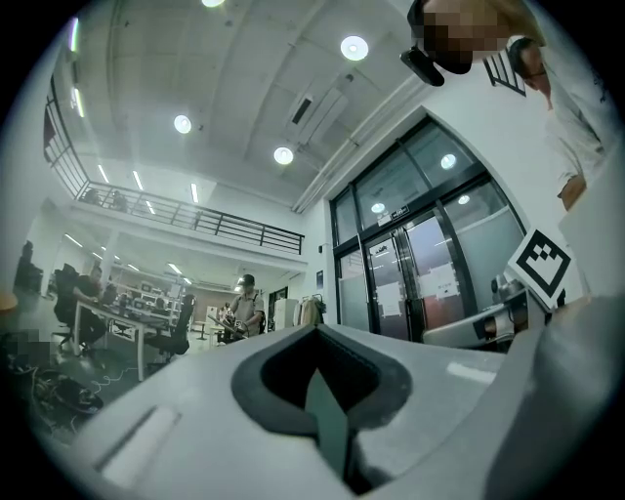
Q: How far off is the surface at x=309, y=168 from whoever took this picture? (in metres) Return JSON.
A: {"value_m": 4.57}
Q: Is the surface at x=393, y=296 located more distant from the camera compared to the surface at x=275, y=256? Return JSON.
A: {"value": false}
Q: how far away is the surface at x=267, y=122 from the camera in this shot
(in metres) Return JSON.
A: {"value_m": 3.24}
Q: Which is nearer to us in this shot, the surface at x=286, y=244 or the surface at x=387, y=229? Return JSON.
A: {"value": "surface at x=387, y=229"}
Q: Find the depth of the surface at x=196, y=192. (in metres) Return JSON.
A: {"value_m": 4.77}
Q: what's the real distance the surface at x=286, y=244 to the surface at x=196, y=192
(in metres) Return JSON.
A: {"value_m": 4.43}
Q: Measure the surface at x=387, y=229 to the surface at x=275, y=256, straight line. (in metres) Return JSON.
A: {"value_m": 2.80}
